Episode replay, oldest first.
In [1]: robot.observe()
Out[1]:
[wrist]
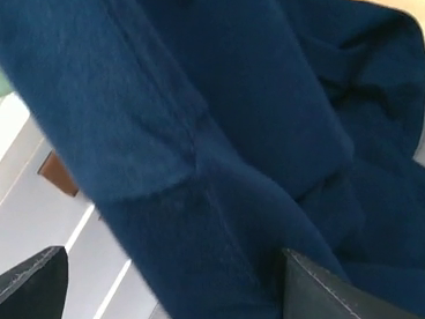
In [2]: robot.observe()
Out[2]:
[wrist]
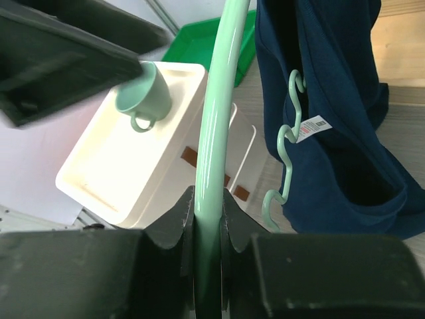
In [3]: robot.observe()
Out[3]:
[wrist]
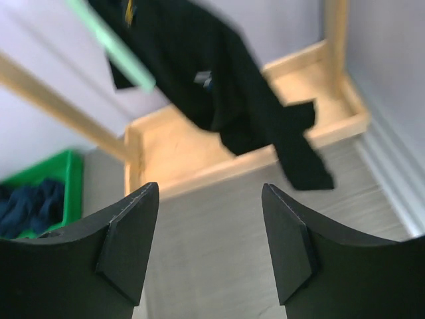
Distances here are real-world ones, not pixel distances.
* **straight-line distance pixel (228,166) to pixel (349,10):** 42.7 cm
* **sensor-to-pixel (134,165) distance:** 68.3 cm
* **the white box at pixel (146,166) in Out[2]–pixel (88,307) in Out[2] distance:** 35.2 cm
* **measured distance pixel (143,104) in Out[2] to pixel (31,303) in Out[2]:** 35.4 cm
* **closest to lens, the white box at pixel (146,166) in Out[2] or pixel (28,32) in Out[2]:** pixel (28,32) in Out[2]
